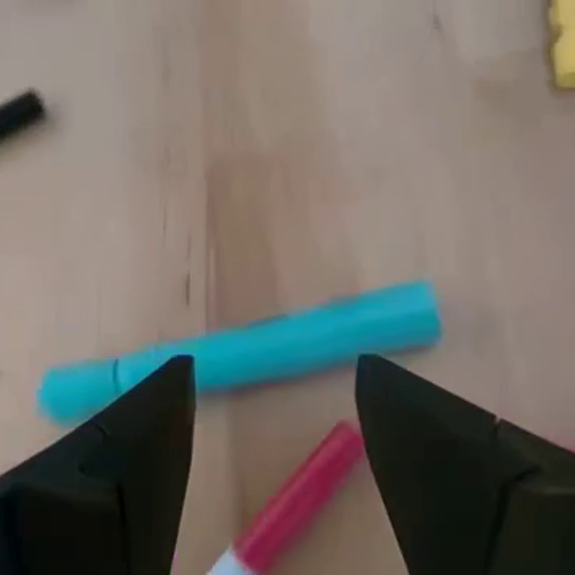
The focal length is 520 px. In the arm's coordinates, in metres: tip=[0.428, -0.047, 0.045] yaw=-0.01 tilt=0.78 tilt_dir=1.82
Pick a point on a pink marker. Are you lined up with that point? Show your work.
Pink marker: pixel (286, 516)
Going straight down, the gripper lands at: (307, 417)
Offset right in the picture ≈ -0.008 m
Offset up in the picture ≈ -0.027 m
Picture right, in the arm's axes = (cos(yaw), sin(yaw)) = (cos(-0.01), sin(-0.01)) = (1.000, -0.010)
Picture up, in the arm's axes = (-sin(yaw), cos(yaw)) = (0.010, 1.000)
Move = offset right × picture right + offset up × picture up = -0.008 × (1.000, -0.010) + (-0.027) × (0.010, 1.000) = (-0.008, -0.027) m
Target = tip + move = (0.428, -0.047) + (-0.008, -0.027) = (0.420, -0.074) m
Distance to move = √((-0.008)² + (-0.027)²) = 0.028 m
Lined up (within 0.02 m)? 0.028 ≥ 0.02, so no
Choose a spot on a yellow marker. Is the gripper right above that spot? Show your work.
Yellow marker: pixel (574, 63)
Going straight down, the gripper lands at: (307, 417)
Offset right in the picture ≈ 0.090 m
Offset up in the picture ≈ 0.104 m
Picture right, in the arm's axes = (cos(yaw), sin(yaw)) = (cos(-0.01), sin(-0.01)) = (1.000, -0.010)
Picture up, in the arm's axes = (-sin(yaw), cos(yaw)) = (0.010, 1.000)
Move = offset right × picture right + offset up × picture up = 0.090 × (1.000, -0.010) + 0.104 × (0.010, 1.000) = (0.091, 0.103) m
Target = tip + move = (0.428, -0.047) + (0.091, 0.103) = (0.519, 0.056) m
Distance to move = √(0.091² + 0.103²) = 0.137 m
Lined up (within 0.02 m)? 0.137 ≥ 0.02, so no
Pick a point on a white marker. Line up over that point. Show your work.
White marker: pixel (16, 114)
Going straight down, the gripper lands at: (307, 417)
Offset right in the picture ≈ -0.109 m
Offset up in the picture ≈ 0.122 m
Picture right, in the arm's axes = (cos(yaw), sin(yaw)) = (cos(-0.01), sin(-0.01)) = (1.000, -0.010)
Picture up, in the arm's axes = (-sin(yaw), cos(yaw)) = (0.010, 1.000)
Move = offset right × picture right + offset up × picture up = -0.109 × (1.000, -0.010) + 0.122 × (0.010, 1.000) = (-0.108, 0.123) m
Target = tip + move = (0.428, -0.047) + (-0.108, 0.123) = (0.320, 0.076) m
Distance to move = √((-0.108)² + 0.123²) = 0.164 m
Lined up before the move (within 0.02 m)? 0.164 ≥ 0.02, so no
